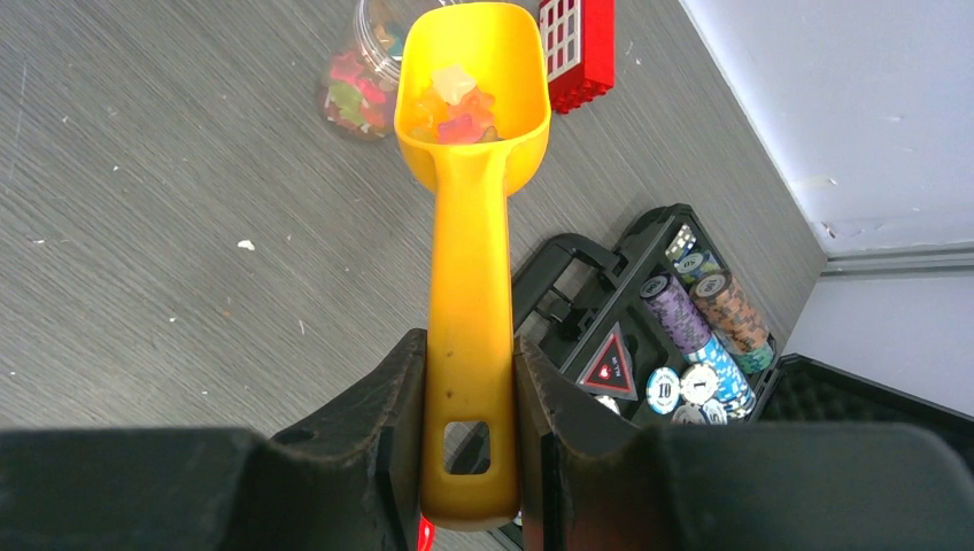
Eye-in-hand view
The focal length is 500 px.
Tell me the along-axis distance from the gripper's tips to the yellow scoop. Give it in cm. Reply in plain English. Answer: In the gripper's forward direction, the gap from the tips to the yellow scoop measures 15.4 centimeters.
